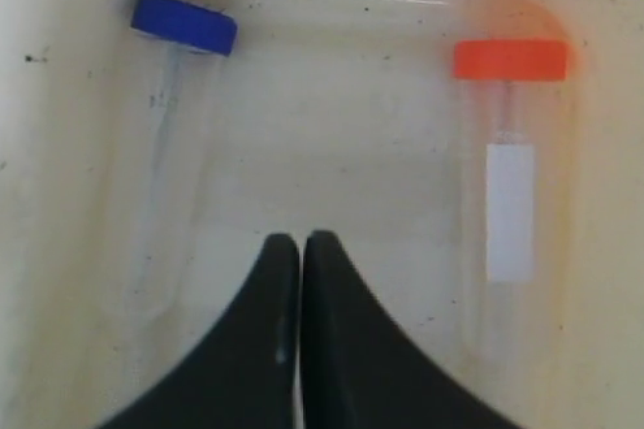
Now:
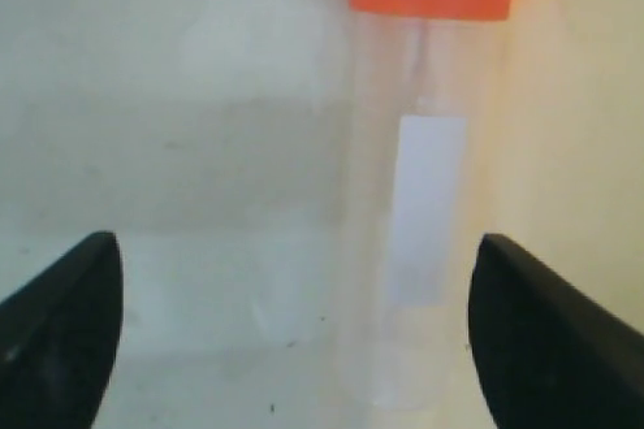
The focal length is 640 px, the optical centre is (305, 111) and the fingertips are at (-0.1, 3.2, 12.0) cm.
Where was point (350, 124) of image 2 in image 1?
[456, 154]
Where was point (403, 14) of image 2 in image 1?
[487, 79]
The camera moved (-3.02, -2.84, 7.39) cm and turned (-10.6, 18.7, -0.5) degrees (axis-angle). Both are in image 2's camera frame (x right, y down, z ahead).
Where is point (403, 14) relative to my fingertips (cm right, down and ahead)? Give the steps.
In image 1: (487, 79)
Lens distortion: small
With the camera's turn undone = (487, 79) rotated by (10.6, -18.7, 0.5) degrees = (276, -39)
Shift in x = 276 − 403 = -127 px
Pixels from centre = 276 − 305 = -29 px
Depth = (focal length × move right − pixels from centre × move ahead) / shift = (640 × (-3.02) − (-29) × 7.39) / (-127) = (-1932.8 − (-214.31)) / (-127) = -1718.49 / (-127) = 13.5 cm
Right of the camera = (x − centre x) × depth / focal length = (403 − 305) × 13.5 / 640 = 2.1 cm
Down from the camera = (y − centre y) × depth / focal length = (14 − 111) × 13.5 / 640 = -2.0 cm
Offset = (right, down, depth) − fingertips = (2.1, -2.0, 13.5) − (-0.1, 3.2, 12.0) = (2.2, -5.2, 1.5) cm
Between the fingers? no
